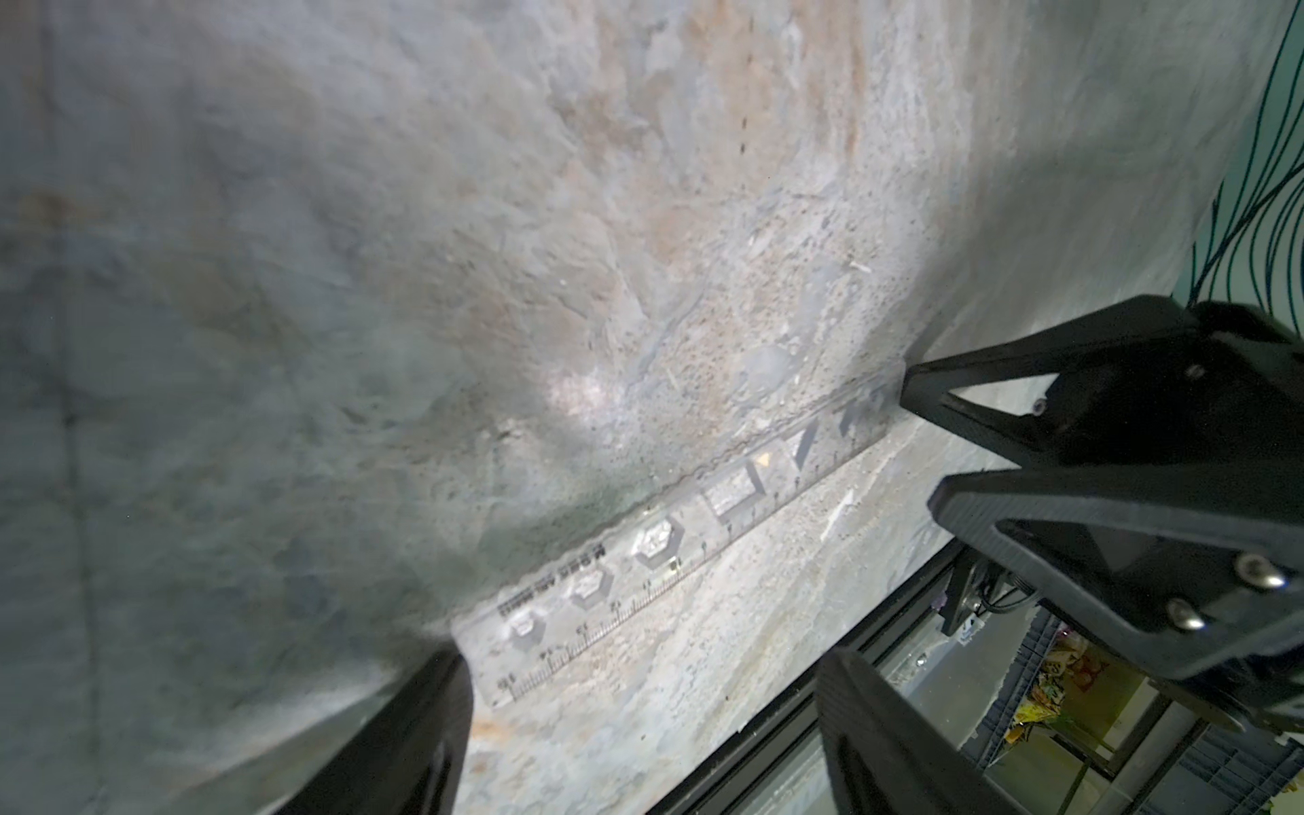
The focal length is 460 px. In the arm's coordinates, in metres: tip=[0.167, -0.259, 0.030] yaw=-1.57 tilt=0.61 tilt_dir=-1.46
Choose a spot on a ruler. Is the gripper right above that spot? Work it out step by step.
Ruler: at (518, 638)
Where the gripper would land: (586, 598)
Offset right in the picture ~ -0.018 m
Offset up in the picture ~ -0.002 m
Picture right, in the arm's axes = (cos(yaw), sin(yaw)) = (cos(-1.57), sin(-1.57)) = (0.001, -1.000)
Picture up, in the arm's axes = (-sin(yaw), cos(yaw)) = (1.000, 0.001)
Move = offset right * picture right + offset up * picture up = -0.018 * (0.001, -1.000) + (-0.002) * (1.000, 0.001) = (-0.002, 0.018) m
New position = tip + move = (0.167, -0.259) + (-0.002, 0.018) = (0.165, -0.241) m
Length of the move = sqrt((-0.002)**2 + 0.018**2) = 0.018 m
Lined up (within 0.02 m)? 0.018 < 0.02, so yes
